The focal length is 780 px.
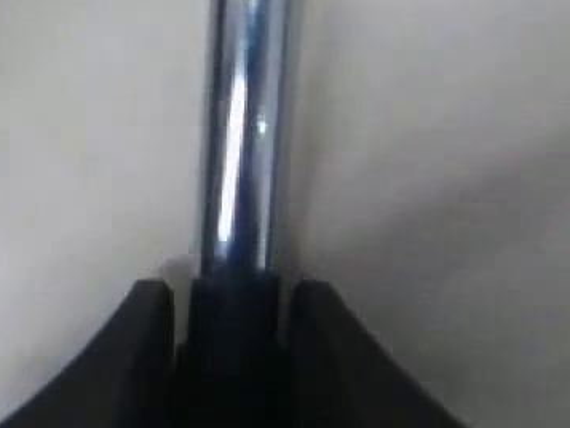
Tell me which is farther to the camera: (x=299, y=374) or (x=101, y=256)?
(x=101, y=256)

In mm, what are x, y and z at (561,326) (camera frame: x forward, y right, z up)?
(114, 37, -15)

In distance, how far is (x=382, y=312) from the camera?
117 millimetres

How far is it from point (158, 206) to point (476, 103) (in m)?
0.05

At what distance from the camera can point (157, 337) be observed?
10.2 cm

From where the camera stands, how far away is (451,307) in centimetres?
11.5

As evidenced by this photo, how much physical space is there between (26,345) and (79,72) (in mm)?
46

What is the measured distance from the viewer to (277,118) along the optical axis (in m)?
0.11

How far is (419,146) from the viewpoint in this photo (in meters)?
0.11

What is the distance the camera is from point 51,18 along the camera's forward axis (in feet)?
0.39

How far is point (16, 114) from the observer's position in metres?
0.12

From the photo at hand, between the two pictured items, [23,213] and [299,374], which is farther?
[23,213]

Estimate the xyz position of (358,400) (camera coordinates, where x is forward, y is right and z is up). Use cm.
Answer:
(8.5, 0.7, -1.9)

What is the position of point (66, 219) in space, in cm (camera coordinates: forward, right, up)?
(12.4, -3.5, -0.1)

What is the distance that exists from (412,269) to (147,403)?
47mm

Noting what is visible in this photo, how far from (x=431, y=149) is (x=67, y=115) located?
0.183ft

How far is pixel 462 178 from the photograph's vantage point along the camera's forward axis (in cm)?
11.0

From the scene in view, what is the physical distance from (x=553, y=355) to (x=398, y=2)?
0.05 m

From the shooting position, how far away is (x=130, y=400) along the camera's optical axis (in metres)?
0.09

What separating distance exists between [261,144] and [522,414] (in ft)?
0.17
